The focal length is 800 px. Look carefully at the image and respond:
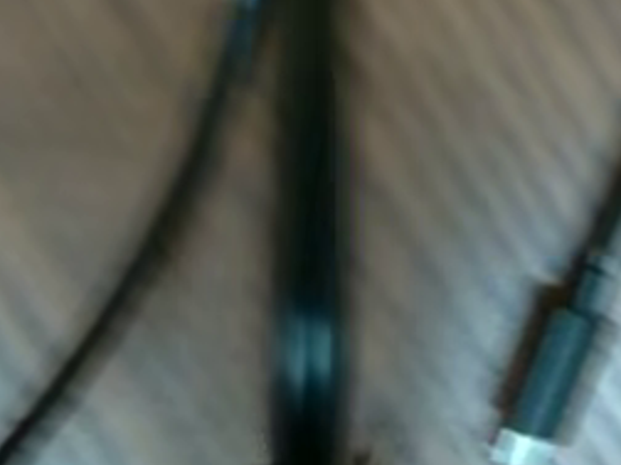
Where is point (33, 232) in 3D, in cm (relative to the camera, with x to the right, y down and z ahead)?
(-4.5, 0.0, 13.1)

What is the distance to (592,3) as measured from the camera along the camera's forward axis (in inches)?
5.00

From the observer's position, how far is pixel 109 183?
13.0 cm

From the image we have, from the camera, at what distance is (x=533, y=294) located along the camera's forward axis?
0.439 feet

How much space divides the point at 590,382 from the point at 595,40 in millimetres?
58

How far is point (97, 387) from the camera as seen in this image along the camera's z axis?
0.444 feet

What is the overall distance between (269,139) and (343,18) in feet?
0.073

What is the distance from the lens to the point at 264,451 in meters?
0.136

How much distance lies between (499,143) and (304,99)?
0.033 m

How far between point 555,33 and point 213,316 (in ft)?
0.238

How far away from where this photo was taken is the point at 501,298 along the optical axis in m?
0.134

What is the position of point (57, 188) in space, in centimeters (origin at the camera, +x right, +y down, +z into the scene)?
(-4.1, -0.7, 13.0)

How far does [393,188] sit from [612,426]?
57 mm

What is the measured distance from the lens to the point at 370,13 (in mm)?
126

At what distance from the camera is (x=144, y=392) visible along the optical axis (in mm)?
136

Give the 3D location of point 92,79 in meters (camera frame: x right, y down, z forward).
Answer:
(-0.034, -0.024, 0.128)

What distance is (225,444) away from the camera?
137 mm
